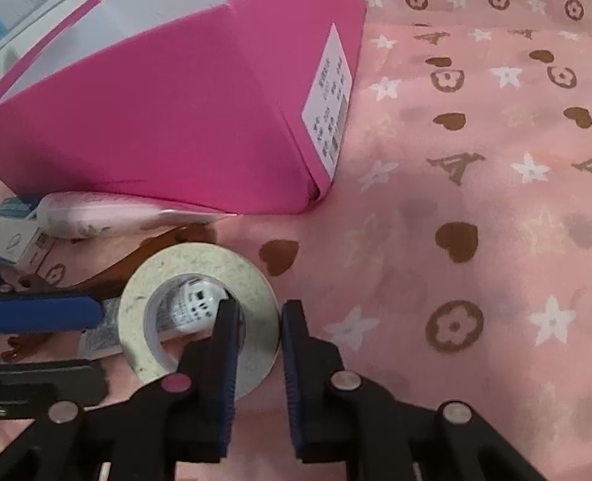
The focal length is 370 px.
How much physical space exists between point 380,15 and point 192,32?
0.25 m

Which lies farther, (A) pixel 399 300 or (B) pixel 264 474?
(A) pixel 399 300

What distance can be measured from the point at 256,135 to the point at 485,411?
12.9 centimetres

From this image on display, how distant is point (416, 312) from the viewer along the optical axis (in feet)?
0.42

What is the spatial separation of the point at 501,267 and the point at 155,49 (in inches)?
5.89

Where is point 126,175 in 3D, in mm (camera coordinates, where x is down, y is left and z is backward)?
(-35, 91, -182)

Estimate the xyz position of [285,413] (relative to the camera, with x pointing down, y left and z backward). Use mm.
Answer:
(62, 2, -121)

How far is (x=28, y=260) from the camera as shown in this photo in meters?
0.21

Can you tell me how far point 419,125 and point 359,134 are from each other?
0.03m

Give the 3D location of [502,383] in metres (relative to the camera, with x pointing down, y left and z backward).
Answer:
(0.049, -0.071, -0.103)

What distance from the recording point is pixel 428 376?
11.5cm

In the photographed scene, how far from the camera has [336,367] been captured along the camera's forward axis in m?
0.09

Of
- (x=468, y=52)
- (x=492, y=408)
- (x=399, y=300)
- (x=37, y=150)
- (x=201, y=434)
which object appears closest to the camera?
(x=201, y=434)

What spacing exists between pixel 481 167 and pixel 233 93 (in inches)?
4.57

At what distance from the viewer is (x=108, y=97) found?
13.1 cm

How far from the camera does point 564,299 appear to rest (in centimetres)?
11.0

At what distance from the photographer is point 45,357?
0.17 meters

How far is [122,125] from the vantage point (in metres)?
0.15

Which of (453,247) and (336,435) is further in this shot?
(453,247)

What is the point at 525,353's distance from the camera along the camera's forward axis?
0.11 meters

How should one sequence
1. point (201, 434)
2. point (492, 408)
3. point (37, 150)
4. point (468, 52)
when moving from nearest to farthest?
point (201, 434) < point (492, 408) < point (37, 150) < point (468, 52)

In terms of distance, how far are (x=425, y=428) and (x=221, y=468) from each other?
0.08 m
